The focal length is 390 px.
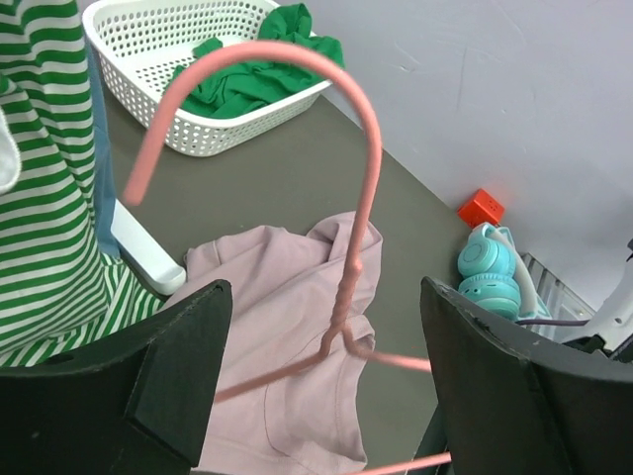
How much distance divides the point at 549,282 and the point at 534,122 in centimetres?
29.2

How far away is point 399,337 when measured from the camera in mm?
496

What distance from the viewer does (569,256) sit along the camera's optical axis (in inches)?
27.18

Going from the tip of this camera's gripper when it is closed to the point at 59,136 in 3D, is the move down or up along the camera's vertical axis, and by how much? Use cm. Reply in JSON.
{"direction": "up", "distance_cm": 7.0}

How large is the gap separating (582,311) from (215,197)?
667 millimetres

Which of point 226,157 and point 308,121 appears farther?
point 308,121

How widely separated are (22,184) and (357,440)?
0.361 meters

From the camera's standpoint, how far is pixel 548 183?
2.122ft

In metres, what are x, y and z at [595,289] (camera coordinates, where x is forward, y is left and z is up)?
(0.693, -0.498, -0.093)

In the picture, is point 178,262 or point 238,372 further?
point 178,262

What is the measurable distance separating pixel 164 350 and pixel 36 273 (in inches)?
7.67

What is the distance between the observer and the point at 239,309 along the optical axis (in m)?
0.388

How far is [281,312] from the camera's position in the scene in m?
0.407

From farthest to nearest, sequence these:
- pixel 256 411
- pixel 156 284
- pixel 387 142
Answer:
pixel 387 142 > pixel 156 284 > pixel 256 411

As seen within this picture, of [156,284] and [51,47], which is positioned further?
[156,284]

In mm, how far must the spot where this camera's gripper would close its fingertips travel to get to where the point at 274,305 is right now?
268

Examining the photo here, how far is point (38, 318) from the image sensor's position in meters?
0.240

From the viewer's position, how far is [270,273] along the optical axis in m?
0.428

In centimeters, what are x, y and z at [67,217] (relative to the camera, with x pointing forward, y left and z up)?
(21.5, 14.3, 1.2)

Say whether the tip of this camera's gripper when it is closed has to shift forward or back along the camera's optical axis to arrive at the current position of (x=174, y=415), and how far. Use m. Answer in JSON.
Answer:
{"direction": "back", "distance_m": 0.055}

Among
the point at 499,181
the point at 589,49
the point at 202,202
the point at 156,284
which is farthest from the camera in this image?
the point at 499,181

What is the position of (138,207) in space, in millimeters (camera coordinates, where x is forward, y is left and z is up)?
(440, 209, 35)

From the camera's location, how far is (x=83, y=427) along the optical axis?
61 mm

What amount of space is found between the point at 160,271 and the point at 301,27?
485 mm

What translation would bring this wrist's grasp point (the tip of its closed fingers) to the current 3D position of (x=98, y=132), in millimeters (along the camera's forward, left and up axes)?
(81, 135, 83)

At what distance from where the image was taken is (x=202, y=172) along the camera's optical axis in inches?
19.99

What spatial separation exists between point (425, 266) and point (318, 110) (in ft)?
1.108
